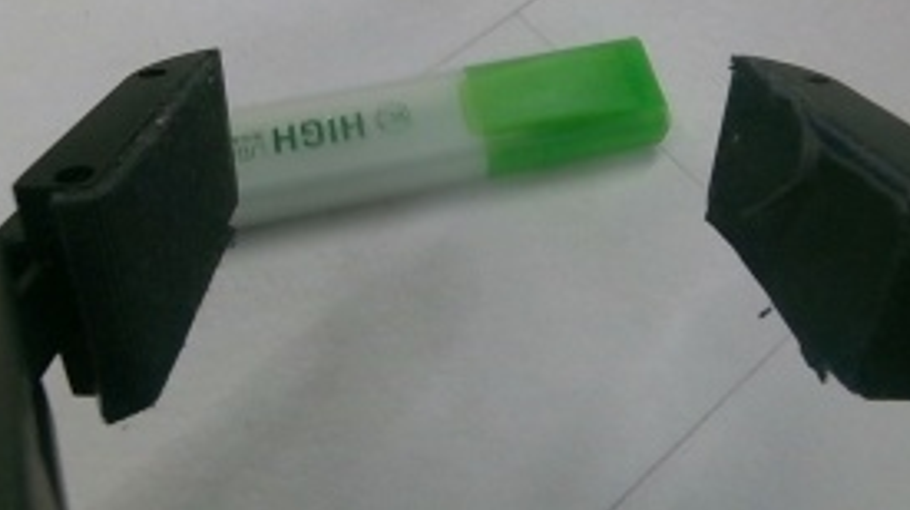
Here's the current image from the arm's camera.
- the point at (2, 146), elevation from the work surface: 0 centimetres
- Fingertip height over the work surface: 5 centimetres
